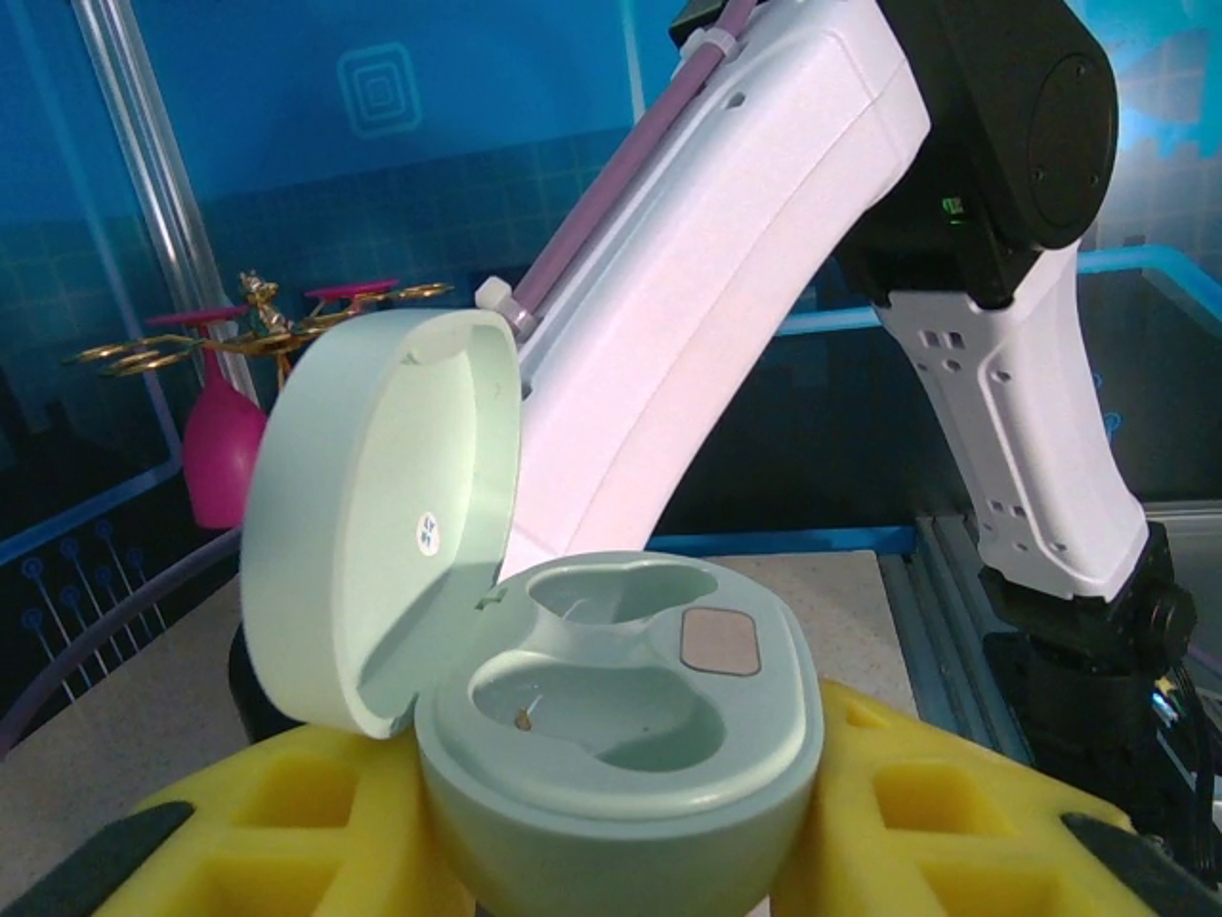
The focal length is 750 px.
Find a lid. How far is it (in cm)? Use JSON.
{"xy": [379, 507], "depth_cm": 8.1}
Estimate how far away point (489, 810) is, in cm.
6.2
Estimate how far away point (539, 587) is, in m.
0.095
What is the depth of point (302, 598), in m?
0.060
